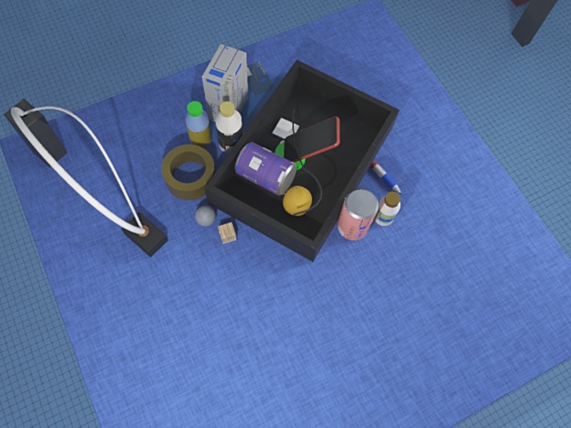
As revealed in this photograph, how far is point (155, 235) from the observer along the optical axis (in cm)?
112.3

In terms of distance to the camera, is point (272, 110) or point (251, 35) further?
point (251, 35)

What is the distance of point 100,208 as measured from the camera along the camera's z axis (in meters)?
0.996

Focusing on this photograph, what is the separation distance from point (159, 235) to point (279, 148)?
1.064ft

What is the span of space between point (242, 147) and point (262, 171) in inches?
3.44

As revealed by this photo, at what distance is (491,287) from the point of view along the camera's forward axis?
1144mm

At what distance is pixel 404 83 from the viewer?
1339 millimetres

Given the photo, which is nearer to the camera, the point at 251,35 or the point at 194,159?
the point at 194,159

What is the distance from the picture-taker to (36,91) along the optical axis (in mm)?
2159

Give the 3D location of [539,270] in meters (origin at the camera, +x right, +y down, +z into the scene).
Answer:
(0.530, 0.118, 1.162)

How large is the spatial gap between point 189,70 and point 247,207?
42.7cm

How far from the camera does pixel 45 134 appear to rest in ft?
3.719

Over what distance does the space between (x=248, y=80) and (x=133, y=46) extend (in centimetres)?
113.6

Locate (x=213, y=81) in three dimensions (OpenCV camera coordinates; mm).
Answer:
(-147, -269, 1131)

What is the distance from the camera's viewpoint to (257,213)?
1.109 m

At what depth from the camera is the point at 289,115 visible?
4.223ft

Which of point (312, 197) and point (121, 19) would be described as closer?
point (312, 197)
